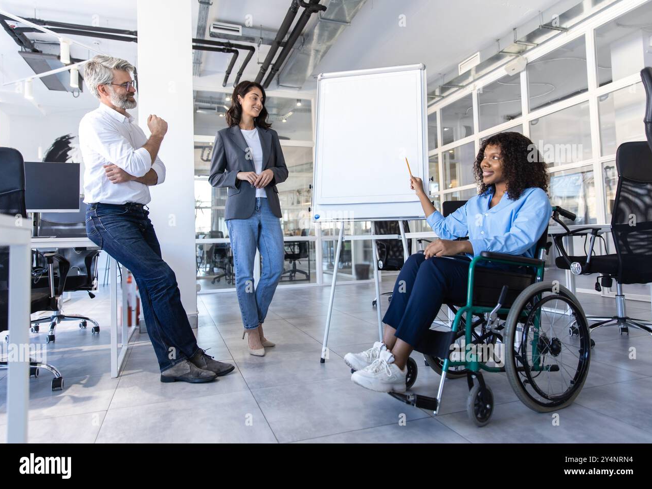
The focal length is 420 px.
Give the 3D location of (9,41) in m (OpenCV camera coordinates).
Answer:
(-4.16, -2.67, 5.58)

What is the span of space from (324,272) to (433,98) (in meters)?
3.55

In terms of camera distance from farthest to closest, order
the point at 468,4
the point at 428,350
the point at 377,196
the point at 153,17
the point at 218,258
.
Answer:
the point at 218,258 → the point at 468,4 → the point at 153,17 → the point at 377,196 → the point at 428,350

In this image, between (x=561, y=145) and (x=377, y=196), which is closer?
(x=377, y=196)

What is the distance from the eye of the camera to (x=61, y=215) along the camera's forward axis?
4080 mm

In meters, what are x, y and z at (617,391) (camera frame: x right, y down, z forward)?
(1.24, 0.62, 1.80)

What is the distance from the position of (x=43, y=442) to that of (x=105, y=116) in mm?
1350

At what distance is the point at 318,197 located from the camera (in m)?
2.35

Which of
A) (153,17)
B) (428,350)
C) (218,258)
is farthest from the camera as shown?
(218,258)

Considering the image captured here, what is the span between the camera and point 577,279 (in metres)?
5.73

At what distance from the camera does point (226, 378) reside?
2.07 m

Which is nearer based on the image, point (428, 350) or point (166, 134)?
point (428, 350)

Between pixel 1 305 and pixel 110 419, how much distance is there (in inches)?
27.9

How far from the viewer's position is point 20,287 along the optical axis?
87cm

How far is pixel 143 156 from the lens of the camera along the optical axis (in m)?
1.89

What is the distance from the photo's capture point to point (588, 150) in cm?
555

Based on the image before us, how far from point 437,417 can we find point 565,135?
5299 millimetres

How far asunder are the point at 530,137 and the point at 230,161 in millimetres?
4586

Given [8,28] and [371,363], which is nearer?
[371,363]

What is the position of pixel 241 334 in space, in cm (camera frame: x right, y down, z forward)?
(-61, 66, 309)

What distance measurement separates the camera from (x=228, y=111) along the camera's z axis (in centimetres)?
261

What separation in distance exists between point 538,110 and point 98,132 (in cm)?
526

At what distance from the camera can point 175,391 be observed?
6.27 feet
